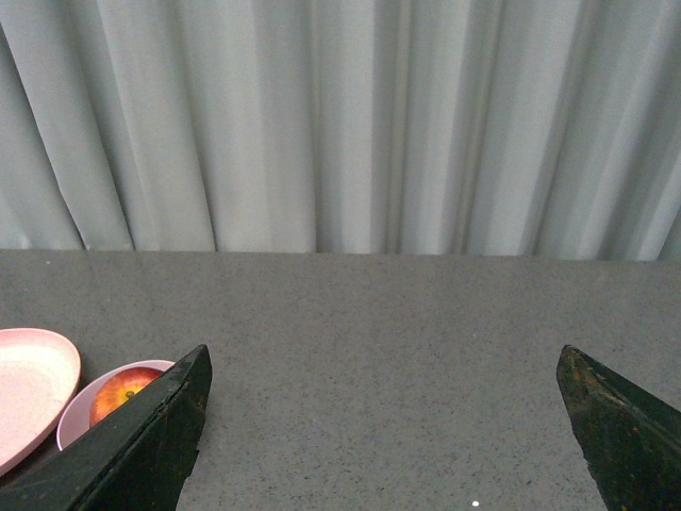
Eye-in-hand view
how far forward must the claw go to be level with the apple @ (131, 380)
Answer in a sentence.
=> Along where the gripper points, the separation between its tips and the apple @ (131, 380) is 20.6 centimeters.
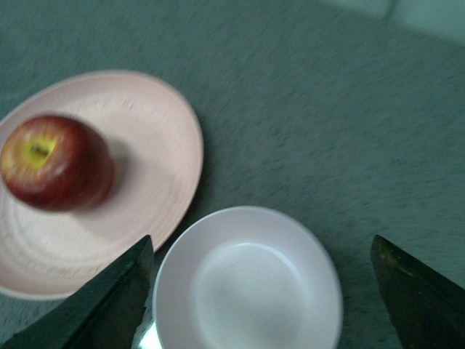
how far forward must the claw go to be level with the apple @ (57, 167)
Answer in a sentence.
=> Along where the gripper points, the separation between its tips and the apple @ (57, 167) is 10.7 centimeters.
